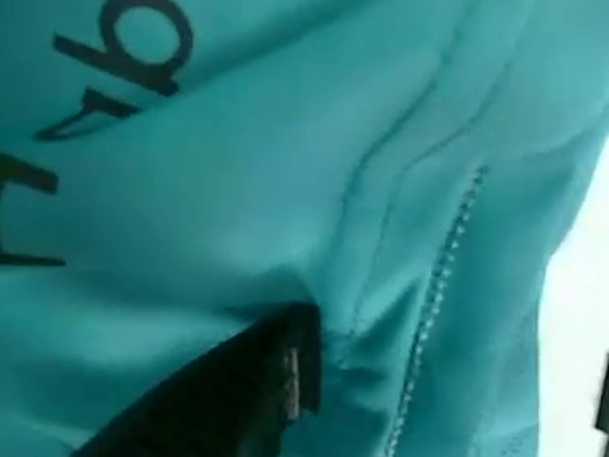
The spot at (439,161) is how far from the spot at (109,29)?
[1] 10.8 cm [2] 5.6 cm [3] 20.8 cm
[2] 5.6 cm
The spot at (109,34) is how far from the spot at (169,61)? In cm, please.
1.0 cm
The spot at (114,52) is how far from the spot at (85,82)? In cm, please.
0.7 cm
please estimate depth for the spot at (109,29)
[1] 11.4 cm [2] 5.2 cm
[1] 11.4 cm
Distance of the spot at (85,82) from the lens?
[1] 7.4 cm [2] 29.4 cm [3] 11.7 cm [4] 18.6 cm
[3] 11.7 cm
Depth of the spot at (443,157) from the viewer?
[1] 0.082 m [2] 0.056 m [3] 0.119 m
[3] 0.119 m
